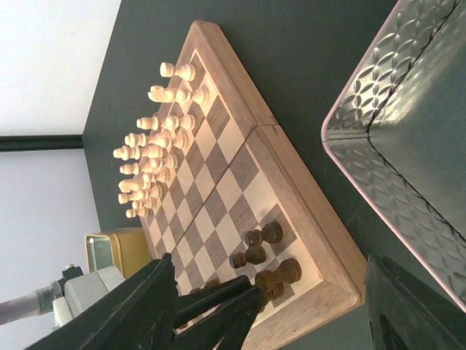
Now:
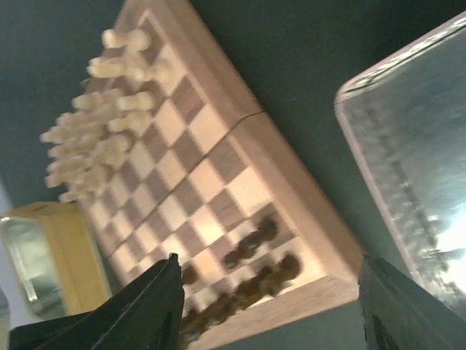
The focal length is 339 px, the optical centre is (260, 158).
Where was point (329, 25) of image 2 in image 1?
[327, 40]
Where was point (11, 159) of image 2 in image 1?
[106, 192]
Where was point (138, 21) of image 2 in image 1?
[190, 58]
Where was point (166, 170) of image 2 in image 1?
[201, 183]
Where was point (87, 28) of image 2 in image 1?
hidden
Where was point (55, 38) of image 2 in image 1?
[143, 86]
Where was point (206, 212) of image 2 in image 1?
[227, 221]
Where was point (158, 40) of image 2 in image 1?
[201, 71]
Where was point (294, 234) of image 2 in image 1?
[294, 237]
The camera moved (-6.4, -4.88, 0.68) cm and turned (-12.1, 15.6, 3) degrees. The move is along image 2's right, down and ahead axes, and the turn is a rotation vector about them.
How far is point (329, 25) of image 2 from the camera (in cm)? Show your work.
In image 1: (327, 40)
Lens distortion: small
Without the rotation = (327, 40) rotated by (12.1, -15.6, -3) degrees = (227, -47)
Shift in x = 227 - 329 = -102 px
Pixels from centre = 227 - 260 = -33 px
Depth = (focal length * move right - pixels from centre * move ahead) / shift = (339 * (-6.4) - (-33) * 0.68) / (-102) = (-2169.6 - (-22.44)) / (-102) = -2147.16 / (-102) = 21.1 cm
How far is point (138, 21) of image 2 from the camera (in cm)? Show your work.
In image 1: (190, 58)
Lens distortion: small
Without the rotation = (190, 58) rotated by (12.1, -15.6, -3) degrees = (64, -36)
Shift in x = 64 - 138 = -74 px
Pixels from centre = 64 - 260 = -196 px
Depth = (focal length * move right - pixels from centre * move ahead) / shift = (339 * (-6.4) - (-196) * 0.68) / (-74) = (-2169.6 - (-133.28)) / (-74) = -2036.32 / (-74) = 27.5 cm
